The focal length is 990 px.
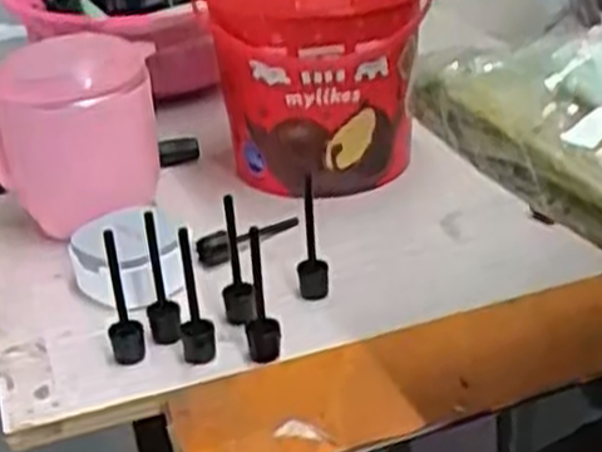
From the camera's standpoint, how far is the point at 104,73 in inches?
19.65

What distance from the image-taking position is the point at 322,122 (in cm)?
55.1

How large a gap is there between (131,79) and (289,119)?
0.297 feet

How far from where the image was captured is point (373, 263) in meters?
0.522

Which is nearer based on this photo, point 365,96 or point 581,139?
point 581,139

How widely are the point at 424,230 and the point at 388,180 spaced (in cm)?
5.7

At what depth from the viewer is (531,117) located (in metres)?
0.302

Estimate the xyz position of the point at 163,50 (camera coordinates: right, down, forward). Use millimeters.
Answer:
(-89, -114, 655)

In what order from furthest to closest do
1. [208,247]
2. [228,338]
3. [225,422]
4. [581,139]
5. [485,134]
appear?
[208,247]
[228,338]
[225,422]
[485,134]
[581,139]

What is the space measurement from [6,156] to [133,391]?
197mm

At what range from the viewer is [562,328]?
1.402 ft

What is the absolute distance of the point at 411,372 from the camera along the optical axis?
15.90 inches

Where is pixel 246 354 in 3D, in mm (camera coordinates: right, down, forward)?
(-24, 57, 443)

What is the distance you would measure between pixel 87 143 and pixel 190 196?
0.102 meters

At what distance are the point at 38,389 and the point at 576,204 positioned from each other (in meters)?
0.255

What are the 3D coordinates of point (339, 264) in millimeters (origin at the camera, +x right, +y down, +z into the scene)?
(20, 20, 506)

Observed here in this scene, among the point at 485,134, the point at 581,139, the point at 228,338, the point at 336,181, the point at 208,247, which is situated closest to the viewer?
the point at 581,139

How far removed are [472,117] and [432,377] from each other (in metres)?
0.123

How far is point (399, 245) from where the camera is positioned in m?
0.532

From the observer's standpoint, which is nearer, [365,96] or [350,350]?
[350,350]

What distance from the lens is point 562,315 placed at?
17.18 inches

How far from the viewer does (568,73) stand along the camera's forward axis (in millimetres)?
310
